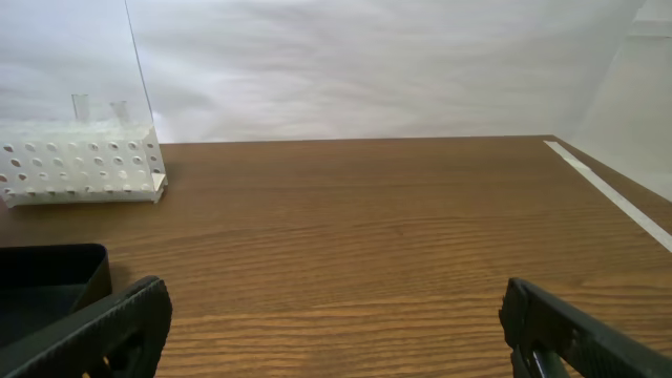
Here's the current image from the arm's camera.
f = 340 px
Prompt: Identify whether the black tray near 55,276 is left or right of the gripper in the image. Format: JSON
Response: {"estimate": "left"}

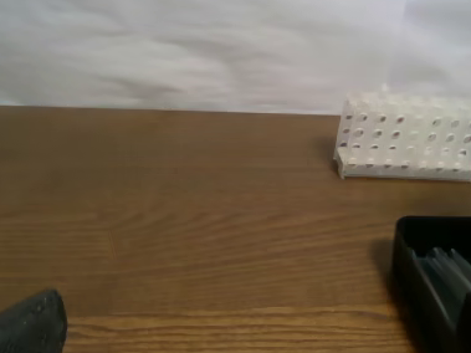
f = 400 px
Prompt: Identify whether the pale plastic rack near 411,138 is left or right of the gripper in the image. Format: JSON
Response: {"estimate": "right"}

